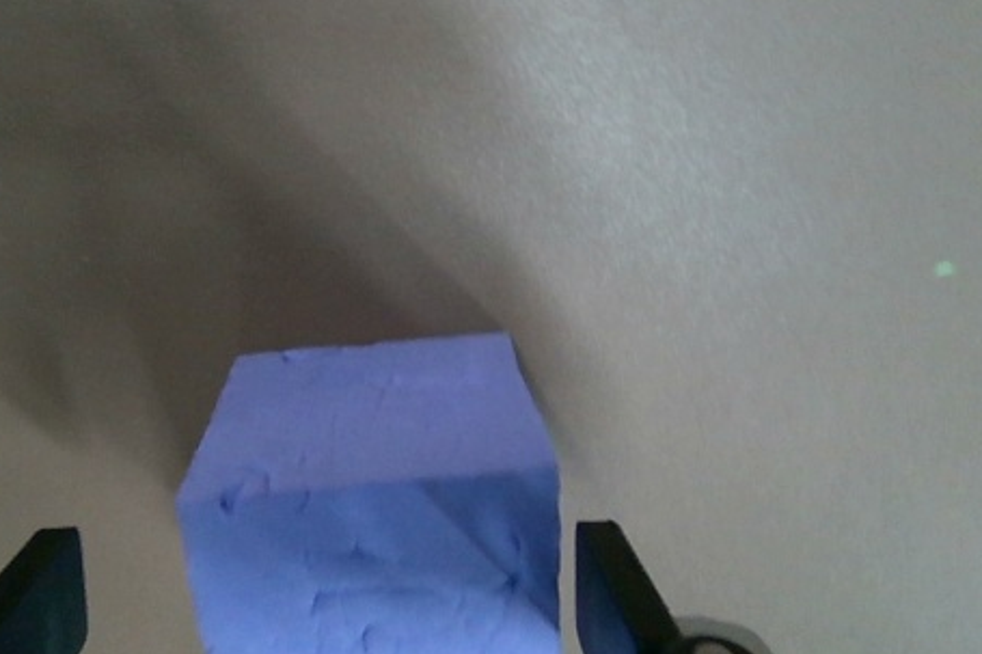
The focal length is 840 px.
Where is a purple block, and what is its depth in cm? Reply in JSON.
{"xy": [370, 495], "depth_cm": 12.7}
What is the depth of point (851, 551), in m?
0.194
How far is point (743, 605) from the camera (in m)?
0.198
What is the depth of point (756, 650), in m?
0.200
